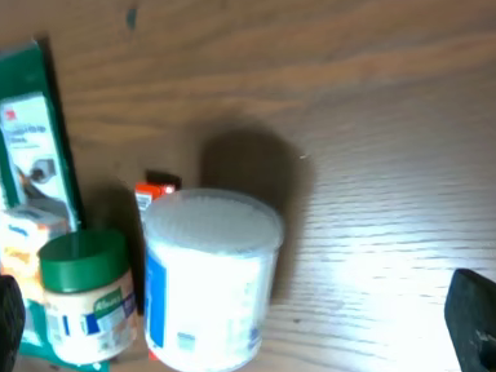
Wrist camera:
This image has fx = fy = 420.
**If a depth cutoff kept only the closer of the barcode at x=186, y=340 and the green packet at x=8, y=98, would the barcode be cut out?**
No.

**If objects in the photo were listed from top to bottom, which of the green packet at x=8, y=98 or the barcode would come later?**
The barcode.

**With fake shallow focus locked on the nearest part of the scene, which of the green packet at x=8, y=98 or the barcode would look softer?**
The green packet.

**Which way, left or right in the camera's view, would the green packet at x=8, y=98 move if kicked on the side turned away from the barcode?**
Right.

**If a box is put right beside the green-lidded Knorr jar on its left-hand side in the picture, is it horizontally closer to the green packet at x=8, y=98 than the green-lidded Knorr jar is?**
Yes.

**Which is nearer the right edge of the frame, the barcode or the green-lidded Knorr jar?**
The barcode.

